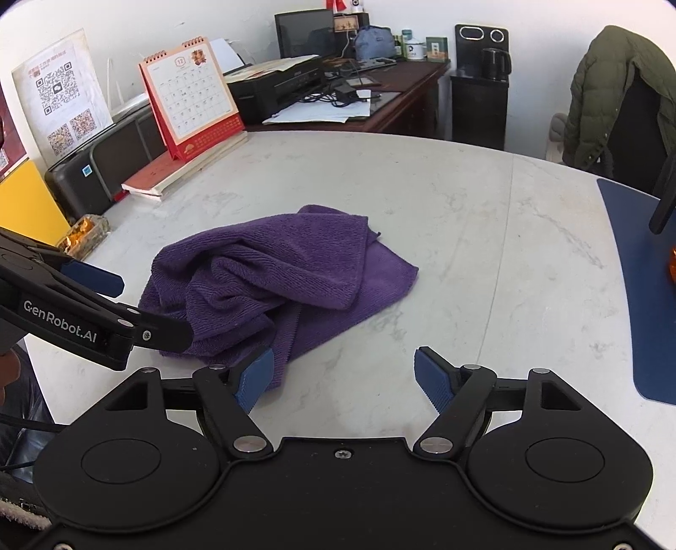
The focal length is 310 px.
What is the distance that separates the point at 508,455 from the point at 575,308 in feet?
0.88

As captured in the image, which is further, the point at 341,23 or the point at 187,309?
the point at 341,23

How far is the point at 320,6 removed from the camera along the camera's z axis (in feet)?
4.45

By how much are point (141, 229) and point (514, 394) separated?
0.57 meters

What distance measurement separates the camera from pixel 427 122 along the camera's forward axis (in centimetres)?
153.6

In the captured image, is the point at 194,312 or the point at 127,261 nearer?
the point at 194,312

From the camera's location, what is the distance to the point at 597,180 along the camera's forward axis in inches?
14.78

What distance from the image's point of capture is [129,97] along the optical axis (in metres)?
0.70

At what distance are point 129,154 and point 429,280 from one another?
698mm

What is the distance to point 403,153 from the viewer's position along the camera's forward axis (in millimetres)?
490

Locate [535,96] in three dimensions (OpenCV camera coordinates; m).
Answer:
(1.100, -1.021, 1.328)

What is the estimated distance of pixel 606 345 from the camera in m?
0.20

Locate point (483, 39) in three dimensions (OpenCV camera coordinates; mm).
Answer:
(756, -1266, 1207)

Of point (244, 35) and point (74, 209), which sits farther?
point (244, 35)

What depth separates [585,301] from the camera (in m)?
0.24

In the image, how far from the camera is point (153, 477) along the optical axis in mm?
41

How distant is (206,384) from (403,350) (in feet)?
0.63
